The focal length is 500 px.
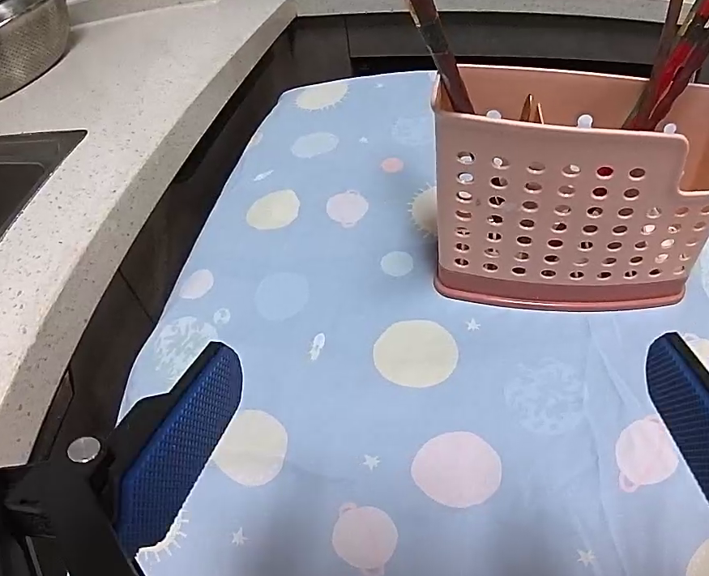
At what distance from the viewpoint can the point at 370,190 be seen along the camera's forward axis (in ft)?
1.375

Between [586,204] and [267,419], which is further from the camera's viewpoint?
[267,419]

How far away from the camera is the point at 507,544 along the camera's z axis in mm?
234

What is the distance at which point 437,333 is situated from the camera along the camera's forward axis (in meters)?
0.325

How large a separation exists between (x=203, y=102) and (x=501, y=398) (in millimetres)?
401

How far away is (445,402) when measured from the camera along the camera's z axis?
294 mm

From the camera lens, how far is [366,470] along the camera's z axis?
0.275 metres

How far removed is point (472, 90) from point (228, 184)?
268mm

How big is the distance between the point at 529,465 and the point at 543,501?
0.078 ft

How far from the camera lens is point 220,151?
52.1 centimetres

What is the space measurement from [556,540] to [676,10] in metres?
0.300

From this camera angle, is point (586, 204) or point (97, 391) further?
point (97, 391)

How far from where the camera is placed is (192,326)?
35.3 centimetres

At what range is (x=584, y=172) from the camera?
236 mm

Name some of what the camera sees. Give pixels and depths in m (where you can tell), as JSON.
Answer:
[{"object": "pink perforated utensil holder", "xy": [581, 204], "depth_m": 0.253}, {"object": "blue patterned tablecloth", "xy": [439, 480], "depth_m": 0.264}, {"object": "steel colander", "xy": [6, 50]}]

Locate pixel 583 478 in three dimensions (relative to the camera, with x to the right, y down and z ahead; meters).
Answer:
(0.122, 0.113, 0.247)

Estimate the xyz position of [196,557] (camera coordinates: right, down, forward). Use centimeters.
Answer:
(-9.6, 15.9, 25.0)

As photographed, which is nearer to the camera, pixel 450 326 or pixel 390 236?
pixel 450 326
